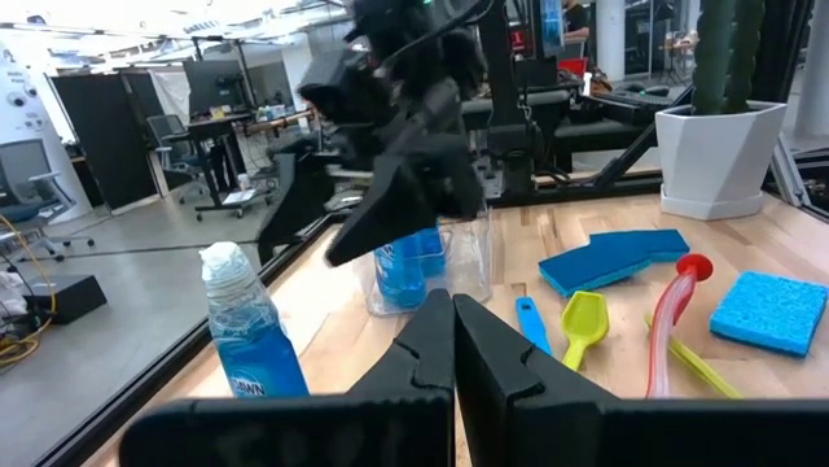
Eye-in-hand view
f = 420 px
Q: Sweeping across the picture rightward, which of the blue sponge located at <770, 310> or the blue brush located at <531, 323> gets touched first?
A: The blue brush
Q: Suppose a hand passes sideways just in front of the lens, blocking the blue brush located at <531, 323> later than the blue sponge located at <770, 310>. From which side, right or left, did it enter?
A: Right
